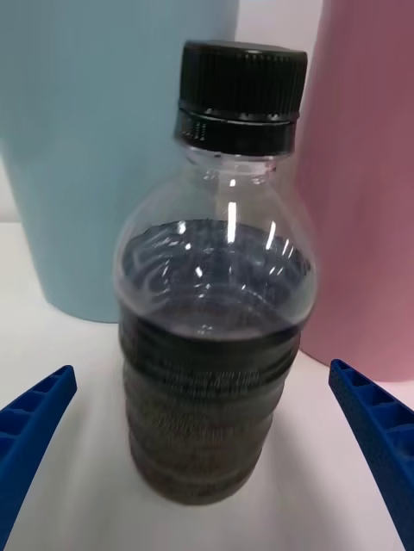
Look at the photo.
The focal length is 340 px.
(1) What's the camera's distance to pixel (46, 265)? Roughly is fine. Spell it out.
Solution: Ten inches
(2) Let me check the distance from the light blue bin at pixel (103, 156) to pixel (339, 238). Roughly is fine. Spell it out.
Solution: Five inches
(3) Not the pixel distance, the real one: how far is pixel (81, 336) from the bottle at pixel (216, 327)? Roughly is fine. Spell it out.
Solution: Seven inches
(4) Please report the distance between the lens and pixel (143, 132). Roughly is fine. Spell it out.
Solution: Seven inches
